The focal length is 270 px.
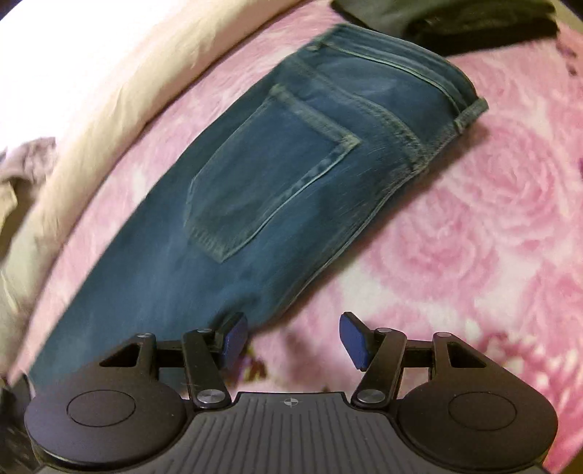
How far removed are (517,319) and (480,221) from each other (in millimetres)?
77

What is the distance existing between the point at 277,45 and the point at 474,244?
40.3 cm

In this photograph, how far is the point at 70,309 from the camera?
336 mm

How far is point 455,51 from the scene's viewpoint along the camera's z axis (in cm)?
21.4

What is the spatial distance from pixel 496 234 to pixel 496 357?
0.288 ft

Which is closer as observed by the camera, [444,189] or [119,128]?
[444,189]

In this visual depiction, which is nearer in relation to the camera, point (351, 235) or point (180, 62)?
point (351, 235)

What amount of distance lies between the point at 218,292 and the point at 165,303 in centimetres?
7.2

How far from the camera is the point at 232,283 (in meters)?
0.21

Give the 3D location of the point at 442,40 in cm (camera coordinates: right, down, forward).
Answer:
(17.8, -24.0, 20.8)

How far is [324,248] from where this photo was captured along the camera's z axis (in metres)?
0.19

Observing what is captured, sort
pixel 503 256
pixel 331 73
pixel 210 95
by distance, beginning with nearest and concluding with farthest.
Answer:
1. pixel 503 256
2. pixel 331 73
3. pixel 210 95

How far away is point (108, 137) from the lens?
0.39 metres

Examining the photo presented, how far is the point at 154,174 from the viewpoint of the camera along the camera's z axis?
0.34 meters

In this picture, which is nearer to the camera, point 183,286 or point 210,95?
point 183,286

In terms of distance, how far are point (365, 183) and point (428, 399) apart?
14.9 cm

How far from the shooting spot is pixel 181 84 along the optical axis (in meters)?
0.41

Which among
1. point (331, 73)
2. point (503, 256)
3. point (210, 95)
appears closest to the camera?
point (503, 256)

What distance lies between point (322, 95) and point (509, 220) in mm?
183

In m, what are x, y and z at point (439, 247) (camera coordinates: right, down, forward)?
(0.108, 0.000, 0.173)

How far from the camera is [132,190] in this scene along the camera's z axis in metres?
0.35

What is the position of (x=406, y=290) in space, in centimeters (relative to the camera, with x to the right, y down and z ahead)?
(8.0, 2.9, 17.1)

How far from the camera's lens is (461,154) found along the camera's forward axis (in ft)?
0.62
